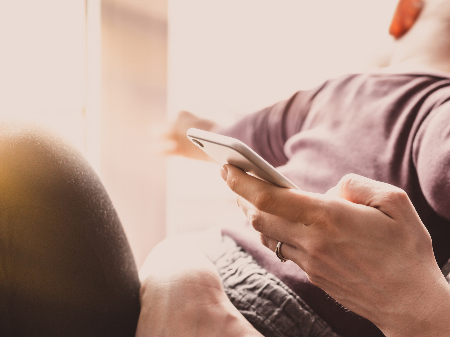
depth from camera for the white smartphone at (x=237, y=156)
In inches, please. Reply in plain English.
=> The white smartphone at (x=237, y=156) has a depth from the camera of 17.9 inches.
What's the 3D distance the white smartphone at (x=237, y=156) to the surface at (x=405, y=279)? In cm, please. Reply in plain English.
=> The distance separating the white smartphone at (x=237, y=156) and the surface at (x=405, y=279) is roughly 18.3 centimeters.
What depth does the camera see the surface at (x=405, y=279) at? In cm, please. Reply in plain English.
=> Seen from the camera, the surface at (x=405, y=279) lies at a depth of 48.2 centimeters.
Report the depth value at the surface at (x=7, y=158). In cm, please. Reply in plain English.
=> Looking through the camera, the surface at (x=7, y=158) is about 50.9 centimeters away.
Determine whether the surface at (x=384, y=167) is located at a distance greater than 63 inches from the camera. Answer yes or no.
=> No.
